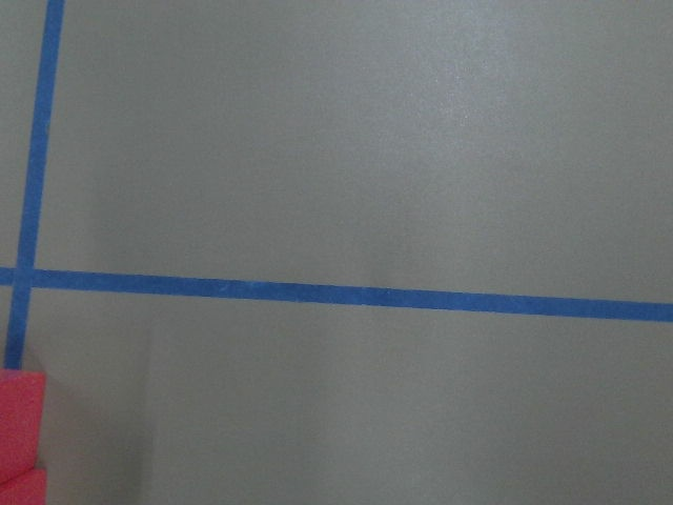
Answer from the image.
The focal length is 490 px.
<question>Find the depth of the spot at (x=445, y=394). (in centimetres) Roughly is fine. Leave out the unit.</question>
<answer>26</answer>
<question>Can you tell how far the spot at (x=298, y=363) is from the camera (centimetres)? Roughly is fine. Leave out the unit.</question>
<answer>26</answer>
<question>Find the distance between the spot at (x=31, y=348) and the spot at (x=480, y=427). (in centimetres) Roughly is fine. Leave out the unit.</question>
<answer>24</answer>
